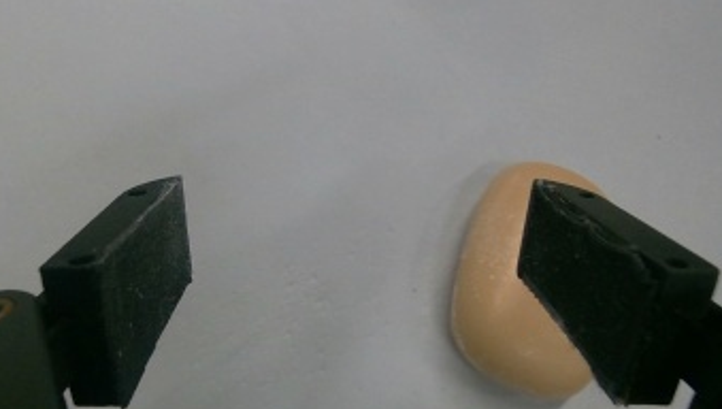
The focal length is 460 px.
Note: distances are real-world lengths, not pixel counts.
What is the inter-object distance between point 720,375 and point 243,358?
0.428 feet

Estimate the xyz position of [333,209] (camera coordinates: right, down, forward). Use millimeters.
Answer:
(-12, 2, 189)

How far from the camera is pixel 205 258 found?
0.17 meters

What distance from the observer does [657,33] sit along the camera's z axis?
0.922ft

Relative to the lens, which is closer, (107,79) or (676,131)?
(107,79)

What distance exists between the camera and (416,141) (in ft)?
0.70

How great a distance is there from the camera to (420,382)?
16.6cm

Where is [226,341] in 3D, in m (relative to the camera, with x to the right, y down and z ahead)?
(-0.047, 0.048, 0.158)

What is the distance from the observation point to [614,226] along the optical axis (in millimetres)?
85

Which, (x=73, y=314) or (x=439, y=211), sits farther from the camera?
(x=439, y=211)

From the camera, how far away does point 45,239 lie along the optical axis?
0.16 metres

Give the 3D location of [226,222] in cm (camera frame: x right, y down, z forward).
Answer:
(-5.3, 0.7, 17.8)

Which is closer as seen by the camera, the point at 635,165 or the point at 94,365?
the point at 94,365

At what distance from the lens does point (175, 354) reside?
0.502 ft

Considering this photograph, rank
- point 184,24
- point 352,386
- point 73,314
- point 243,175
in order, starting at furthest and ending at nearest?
point 184,24 > point 243,175 > point 352,386 > point 73,314

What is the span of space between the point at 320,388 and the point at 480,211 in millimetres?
91

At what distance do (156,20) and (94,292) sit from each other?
18.9 cm

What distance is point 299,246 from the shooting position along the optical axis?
17.9 cm

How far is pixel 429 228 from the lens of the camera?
7.65 inches

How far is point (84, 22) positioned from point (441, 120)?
0.17m

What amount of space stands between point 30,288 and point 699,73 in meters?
0.34

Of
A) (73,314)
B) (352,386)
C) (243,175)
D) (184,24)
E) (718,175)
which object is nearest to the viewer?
(73,314)
